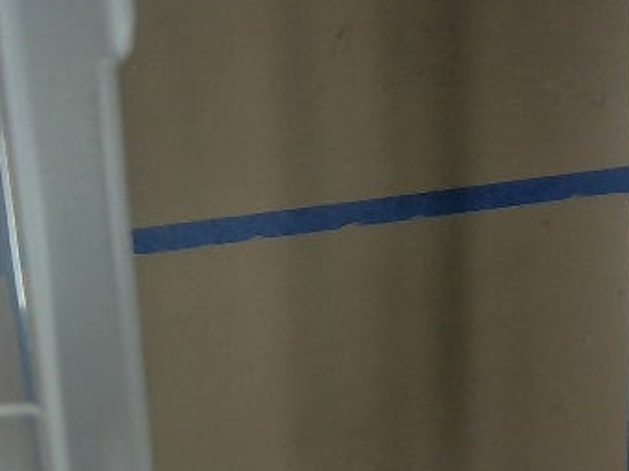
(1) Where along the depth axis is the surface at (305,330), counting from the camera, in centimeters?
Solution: Approximately 33 centimeters.
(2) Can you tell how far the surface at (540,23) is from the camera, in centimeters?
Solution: Approximately 32 centimeters.
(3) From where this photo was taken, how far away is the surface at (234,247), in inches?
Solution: Approximately 13 inches.
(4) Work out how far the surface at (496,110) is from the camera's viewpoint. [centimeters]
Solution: Approximately 32 centimeters.
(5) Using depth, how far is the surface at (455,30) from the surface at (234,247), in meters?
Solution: Approximately 0.11 meters.
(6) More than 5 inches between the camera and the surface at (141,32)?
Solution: Yes.
